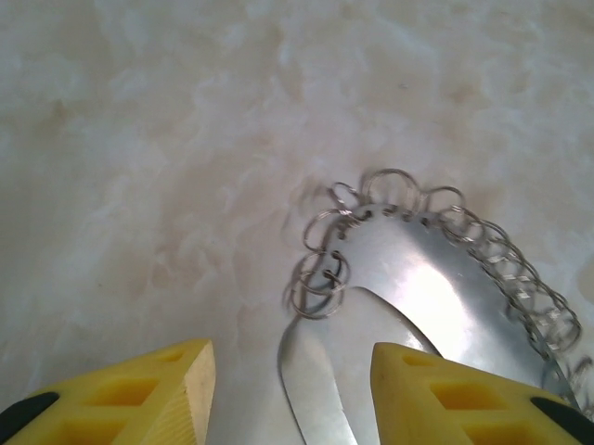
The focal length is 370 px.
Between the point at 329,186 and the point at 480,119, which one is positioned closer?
the point at 329,186

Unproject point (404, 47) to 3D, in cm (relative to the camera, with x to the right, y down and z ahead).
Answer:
(6.8, -10.7, 21.7)

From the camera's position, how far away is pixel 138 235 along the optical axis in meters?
0.16

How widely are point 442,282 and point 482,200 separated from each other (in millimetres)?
53

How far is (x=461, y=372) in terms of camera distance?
0.241 ft

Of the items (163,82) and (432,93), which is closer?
(163,82)

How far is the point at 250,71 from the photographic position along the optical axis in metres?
0.19

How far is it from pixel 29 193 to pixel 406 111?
0.19m

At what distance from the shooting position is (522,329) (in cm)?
17.5

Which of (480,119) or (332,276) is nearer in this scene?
(332,276)

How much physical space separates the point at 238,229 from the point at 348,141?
0.246ft

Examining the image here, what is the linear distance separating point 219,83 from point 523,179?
17.5cm

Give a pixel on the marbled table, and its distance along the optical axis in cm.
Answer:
[139,139], 17.1 cm

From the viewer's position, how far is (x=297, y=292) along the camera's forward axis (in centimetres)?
16.3

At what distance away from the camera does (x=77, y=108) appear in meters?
0.17

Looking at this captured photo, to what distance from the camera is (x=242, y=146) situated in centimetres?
17.9

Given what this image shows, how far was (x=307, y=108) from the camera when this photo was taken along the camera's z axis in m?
0.19

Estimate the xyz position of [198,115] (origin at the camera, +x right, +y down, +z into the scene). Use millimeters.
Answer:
(-46, -55, 180)
